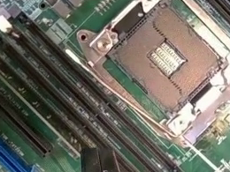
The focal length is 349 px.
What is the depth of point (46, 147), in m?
0.217
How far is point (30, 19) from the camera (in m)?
0.211
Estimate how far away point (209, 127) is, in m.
0.220
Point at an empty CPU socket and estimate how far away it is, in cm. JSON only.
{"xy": [166, 55], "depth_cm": 22.3}
